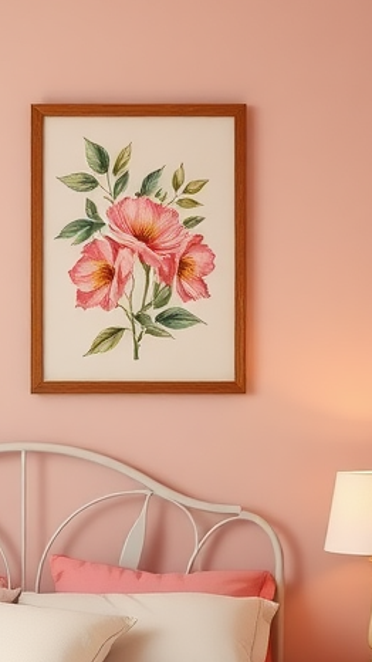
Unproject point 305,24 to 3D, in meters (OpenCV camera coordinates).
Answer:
(0.36, -0.91, 3.74)

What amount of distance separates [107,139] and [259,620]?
4.84ft

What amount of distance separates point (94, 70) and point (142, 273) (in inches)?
24.6

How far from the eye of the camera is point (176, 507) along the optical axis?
3.60 m

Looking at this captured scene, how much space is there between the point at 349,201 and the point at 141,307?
706mm

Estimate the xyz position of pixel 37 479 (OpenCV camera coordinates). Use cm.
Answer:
(-44, 44, 359)

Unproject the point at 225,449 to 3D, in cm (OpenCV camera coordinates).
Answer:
(12, 35, 363)

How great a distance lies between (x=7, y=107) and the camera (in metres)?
3.69

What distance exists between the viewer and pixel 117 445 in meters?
3.62

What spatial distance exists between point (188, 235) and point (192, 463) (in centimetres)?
68

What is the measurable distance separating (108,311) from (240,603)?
3.19ft

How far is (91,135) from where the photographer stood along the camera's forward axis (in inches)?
145

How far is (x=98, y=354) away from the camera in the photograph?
3625mm

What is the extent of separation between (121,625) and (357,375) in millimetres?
1156

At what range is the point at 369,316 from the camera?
3.69 m

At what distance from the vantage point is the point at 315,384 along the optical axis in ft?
12.0

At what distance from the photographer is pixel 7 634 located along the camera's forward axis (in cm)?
277

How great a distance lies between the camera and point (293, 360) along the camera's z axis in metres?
3.67
